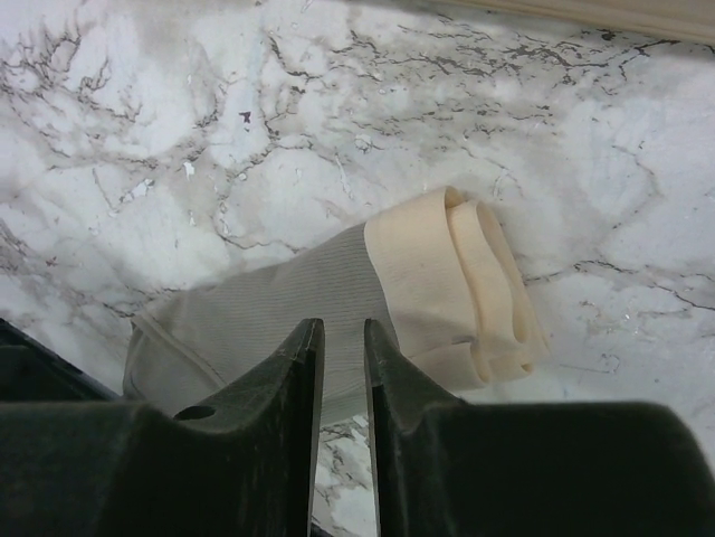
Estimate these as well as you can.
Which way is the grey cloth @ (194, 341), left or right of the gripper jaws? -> left
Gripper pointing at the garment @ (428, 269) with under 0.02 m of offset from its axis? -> no
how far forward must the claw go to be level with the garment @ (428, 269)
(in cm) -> 1.9
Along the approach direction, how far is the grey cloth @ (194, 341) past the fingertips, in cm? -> 4.4
